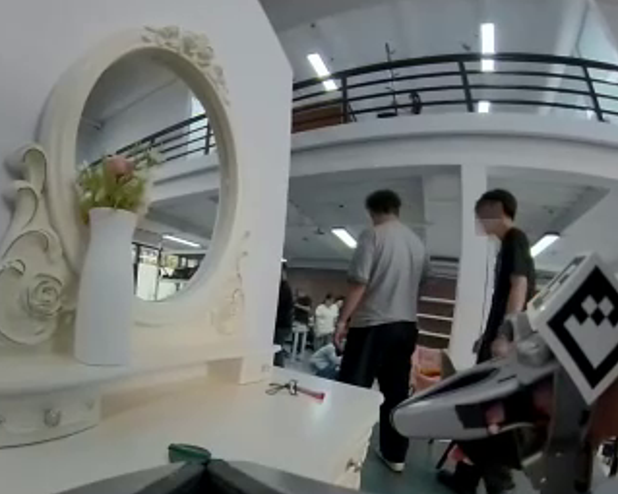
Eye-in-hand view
Next: the point at column 198, row 456 or the point at column 407, row 155, which is closer to the camera? Answer: the point at column 198, row 456
How distant is the point at column 407, row 155 from the point at column 198, row 456? (in mm) A rough figure will do. Answer: 3093 mm
Determine whether the point at column 138, row 117 is positioned farther from the camera than the point at column 80, row 194. (Y/N) Answer: Y
Give me the depth of the point at column 438, row 231. (in mm) A rough figure will do. Answer: 4855 mm
Find the distance between the point at column 175, row 163 and the camera. (in mm) A rough figure will do. Answer: 662 mm
Could you estimate how far the point at column 349, row 229 is from the camera? (in mm) A rough figure will do. Answer: 5230 mm
